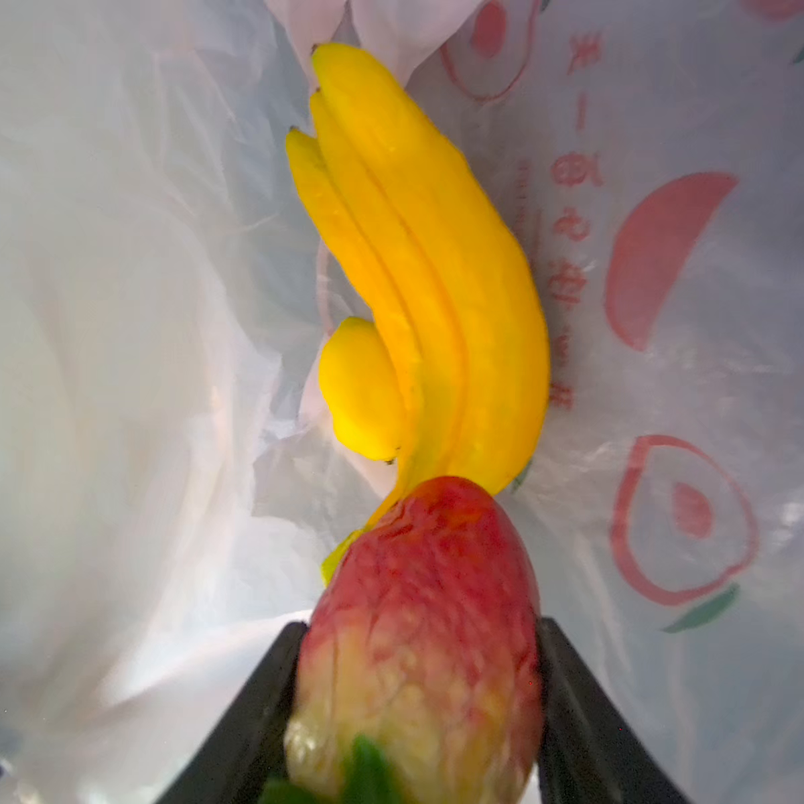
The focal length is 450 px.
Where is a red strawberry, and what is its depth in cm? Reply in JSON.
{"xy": [417, 660], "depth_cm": 7.5}
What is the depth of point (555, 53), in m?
0.160
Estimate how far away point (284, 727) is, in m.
0.081
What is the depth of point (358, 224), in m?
0.183
